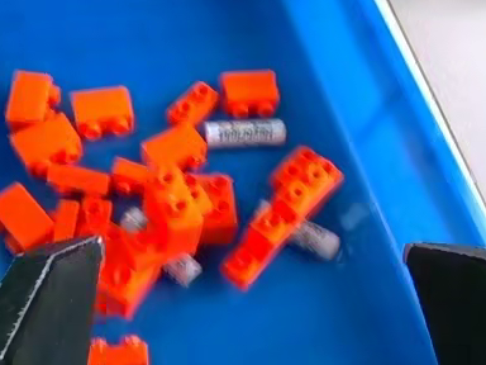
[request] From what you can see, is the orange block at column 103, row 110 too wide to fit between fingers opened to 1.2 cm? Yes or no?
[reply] Yes.
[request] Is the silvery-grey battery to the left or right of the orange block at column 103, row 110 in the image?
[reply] right
